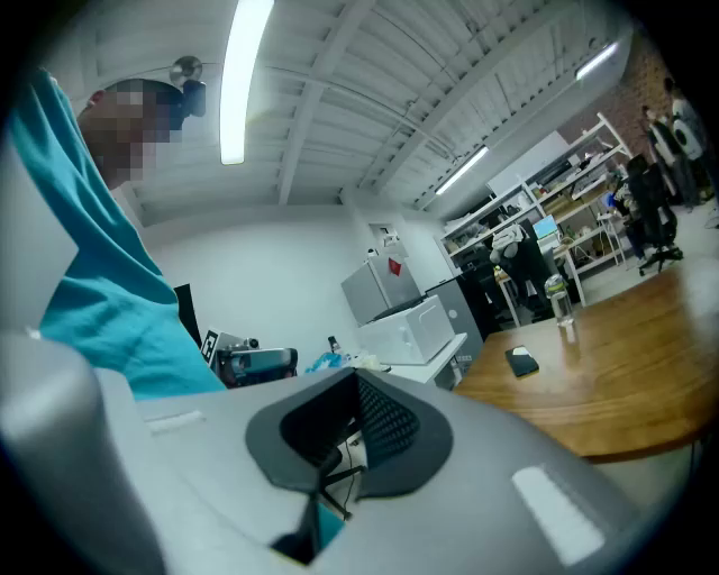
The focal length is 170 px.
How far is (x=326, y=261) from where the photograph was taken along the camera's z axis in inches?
76.42

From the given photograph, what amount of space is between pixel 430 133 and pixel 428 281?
2.015 metres

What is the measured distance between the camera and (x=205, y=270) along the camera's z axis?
131.2cm

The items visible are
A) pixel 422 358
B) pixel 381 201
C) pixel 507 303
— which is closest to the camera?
pixel 422 358

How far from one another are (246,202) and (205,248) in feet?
2.507

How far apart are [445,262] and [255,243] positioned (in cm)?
291.6

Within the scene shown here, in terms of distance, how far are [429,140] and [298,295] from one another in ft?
8.792

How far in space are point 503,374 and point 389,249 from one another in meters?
1.925

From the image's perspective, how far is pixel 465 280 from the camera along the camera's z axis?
1375 mm

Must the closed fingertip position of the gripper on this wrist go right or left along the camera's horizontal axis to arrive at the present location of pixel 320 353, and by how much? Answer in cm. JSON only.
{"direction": "left", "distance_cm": 35.8}

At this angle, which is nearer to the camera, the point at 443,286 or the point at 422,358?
the point at 422,358

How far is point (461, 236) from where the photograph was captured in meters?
2.847

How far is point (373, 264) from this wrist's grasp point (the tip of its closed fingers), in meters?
1.407

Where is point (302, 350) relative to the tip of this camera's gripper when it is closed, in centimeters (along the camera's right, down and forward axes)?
(-51.6, 57.3, 138.0)

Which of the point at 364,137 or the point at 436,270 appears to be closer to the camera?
the point at 364,137

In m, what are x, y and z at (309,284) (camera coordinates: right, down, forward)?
(-0.520, 0.006, 1.753)

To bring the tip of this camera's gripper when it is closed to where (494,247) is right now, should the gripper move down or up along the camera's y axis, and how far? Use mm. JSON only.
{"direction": "up", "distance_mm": 401}

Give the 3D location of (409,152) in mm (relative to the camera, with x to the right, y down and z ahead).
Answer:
(668, -1737, 1854)

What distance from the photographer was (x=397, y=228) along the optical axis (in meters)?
2.459

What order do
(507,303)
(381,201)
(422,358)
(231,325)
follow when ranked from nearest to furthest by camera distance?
(422,358)
(231,325)
(507,303)
(381,201)

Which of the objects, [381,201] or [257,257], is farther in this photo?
[381,201]

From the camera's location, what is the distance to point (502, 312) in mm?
1792

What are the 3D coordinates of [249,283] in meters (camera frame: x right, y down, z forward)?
(-1.052, -0.006, 1.482)

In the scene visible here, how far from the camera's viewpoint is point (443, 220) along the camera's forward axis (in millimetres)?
3476

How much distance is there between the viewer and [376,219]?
230.5cm

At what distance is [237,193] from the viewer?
1.657m

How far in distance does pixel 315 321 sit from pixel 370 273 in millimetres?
725
